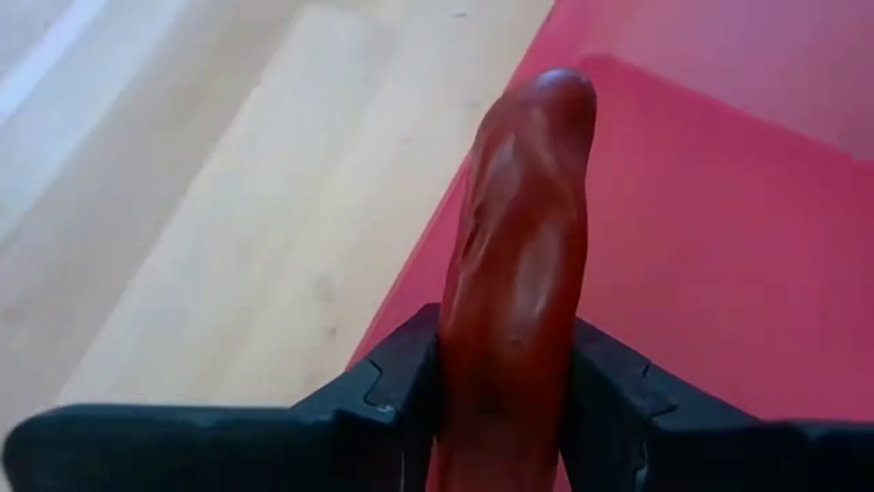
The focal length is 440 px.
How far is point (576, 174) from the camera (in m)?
0.085
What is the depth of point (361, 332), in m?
0.153
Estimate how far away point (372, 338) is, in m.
0.153
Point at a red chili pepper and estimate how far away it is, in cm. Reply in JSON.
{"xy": [514, 278], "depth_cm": 7.8}
